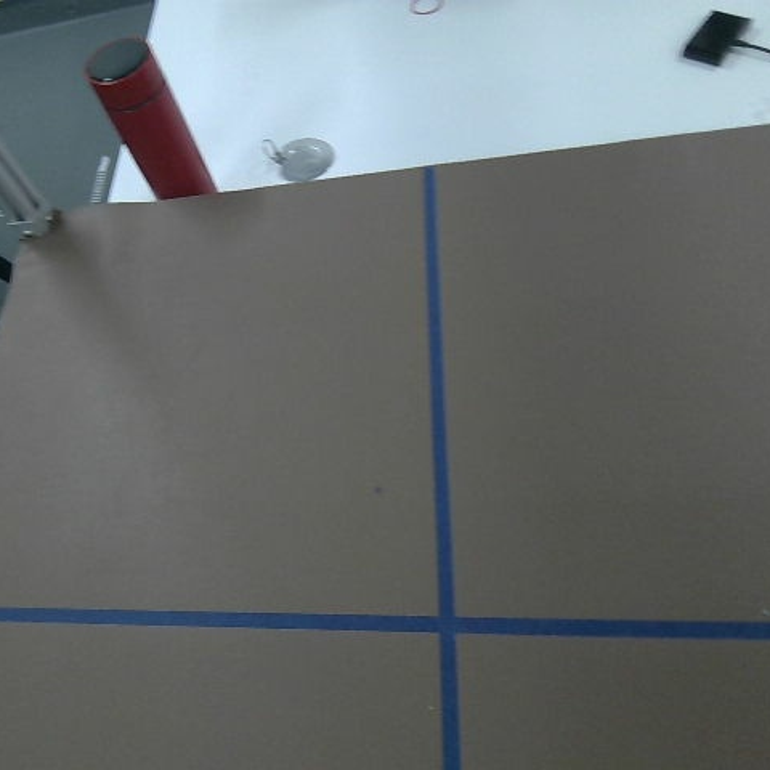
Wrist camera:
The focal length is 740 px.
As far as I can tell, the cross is 46.3 cm from the camera.
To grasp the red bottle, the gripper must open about 5.7 cm.
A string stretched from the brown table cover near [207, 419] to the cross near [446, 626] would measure 23.5 cm.
